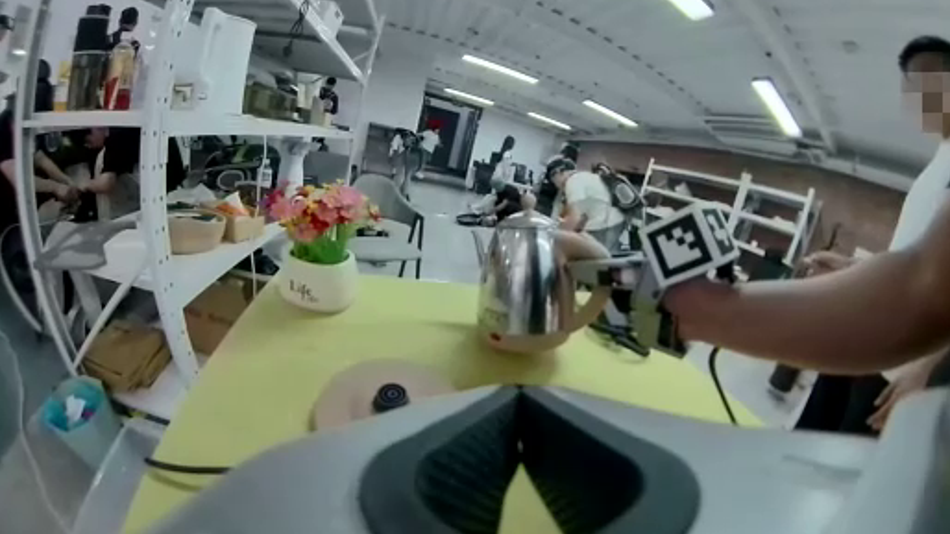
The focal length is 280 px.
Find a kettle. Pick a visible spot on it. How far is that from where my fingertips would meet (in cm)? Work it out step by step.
Where the fingertips would meet: at (527, 377), depth ~ 11.0 cm
Kettle: at (529, 311), depth ~ 36.6 cm
Ahead = object depth - fingertip depth = 36.6 - 11.0 = 25.6 cm
Right of the fingertips ~ 2.1 cm
Down from the fingertips ~ 2.9 cm
Straight-line distance = sqrt(ahead**2 + right**2 + down**2) = sqrt(25.6**2 + 2.1**2 + 2.9**2) = 25.8 cm
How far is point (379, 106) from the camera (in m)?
4.691
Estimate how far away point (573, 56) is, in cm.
349.5
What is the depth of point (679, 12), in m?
1.832
